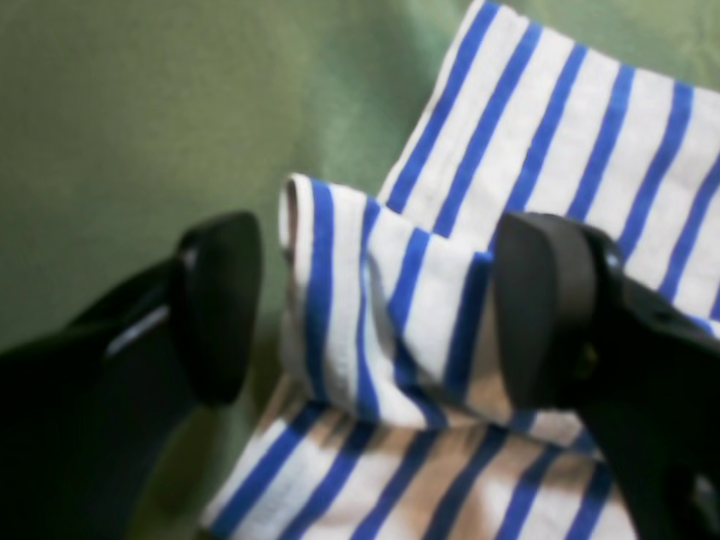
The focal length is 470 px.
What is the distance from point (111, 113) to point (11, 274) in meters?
0.063

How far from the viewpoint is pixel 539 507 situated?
4.98 inches

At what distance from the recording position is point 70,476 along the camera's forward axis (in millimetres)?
61

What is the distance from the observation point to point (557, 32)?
0.563 feet

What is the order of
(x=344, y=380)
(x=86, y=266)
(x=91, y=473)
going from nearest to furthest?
1. (x=91, y=473)
2. (x=344, y=380)
3. (x=86, y=266)

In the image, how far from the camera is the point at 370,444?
5.10 inches

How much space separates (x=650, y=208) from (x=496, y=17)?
0.087m

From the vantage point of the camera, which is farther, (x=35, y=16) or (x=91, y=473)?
(x=35, y=16)

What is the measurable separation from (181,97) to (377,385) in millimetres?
122

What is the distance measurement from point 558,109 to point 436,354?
0.322 feet

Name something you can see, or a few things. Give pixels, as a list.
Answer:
- t-shirt [594,214]

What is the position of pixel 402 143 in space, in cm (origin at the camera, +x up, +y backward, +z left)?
(4.4, -16.0, -1.5)

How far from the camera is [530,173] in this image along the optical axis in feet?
0.492

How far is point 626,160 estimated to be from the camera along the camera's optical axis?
149 mm

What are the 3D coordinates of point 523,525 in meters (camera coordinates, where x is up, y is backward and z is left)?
(-0.071, -0.125, -0.045)

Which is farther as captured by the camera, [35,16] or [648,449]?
[35,16]

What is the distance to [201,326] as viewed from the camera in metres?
0.082

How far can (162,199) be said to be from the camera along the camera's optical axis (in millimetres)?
157
